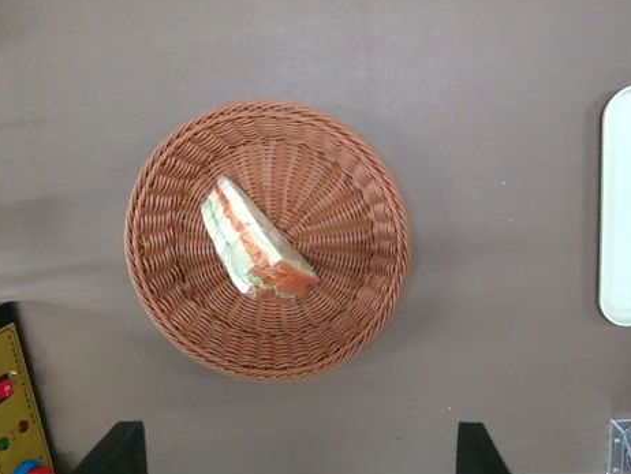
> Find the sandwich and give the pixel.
(254, 239)
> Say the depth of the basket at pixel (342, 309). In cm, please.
Approx. 59.4 cm
